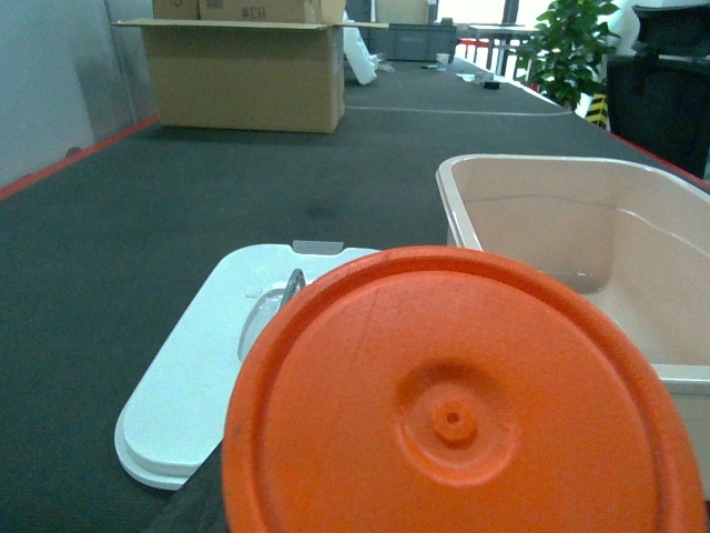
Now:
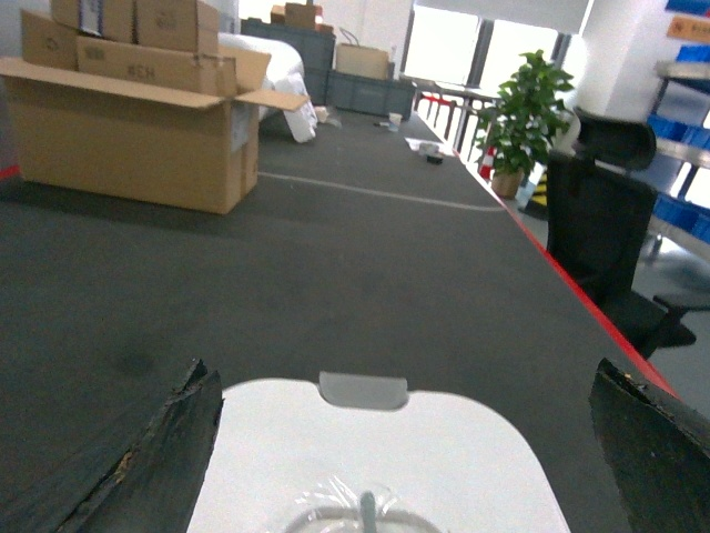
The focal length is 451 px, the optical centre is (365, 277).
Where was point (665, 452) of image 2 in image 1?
on the gripper
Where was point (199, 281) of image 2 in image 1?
[336, 171]
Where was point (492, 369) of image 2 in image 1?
hidden
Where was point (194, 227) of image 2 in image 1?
[311, 141]
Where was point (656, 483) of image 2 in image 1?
on the gripper
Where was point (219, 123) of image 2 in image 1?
[323, 49]
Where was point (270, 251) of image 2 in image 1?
[381, 151]
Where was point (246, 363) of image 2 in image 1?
[401, 209]
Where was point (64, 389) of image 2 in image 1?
[281, 226]
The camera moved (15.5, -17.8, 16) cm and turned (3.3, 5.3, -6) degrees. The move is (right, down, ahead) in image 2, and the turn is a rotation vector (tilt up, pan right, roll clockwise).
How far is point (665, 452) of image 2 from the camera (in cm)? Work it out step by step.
In image 1: it moves with the camera, so can't triangulate
Estimated depth ≈ 7.7 cm
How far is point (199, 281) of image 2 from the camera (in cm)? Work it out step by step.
In image 1: (336, 171)
Lens distortion: small
With the camera's turn undone = (336, 171) rotated by (-3.3, -5.3, 6) degrees = (304, 193)
Shift in x = 304 - 199 = 105 px
Pixels from centre = 304 - 365 = -61 px
Depth = (focal length * move right - pixels from centre * move ahead) / shift = (451 * 15.5 - (-61) * 16) / 105 = (6990.5 - (-976)) / 105 = 7966.5 / 105 = 75.9 cm
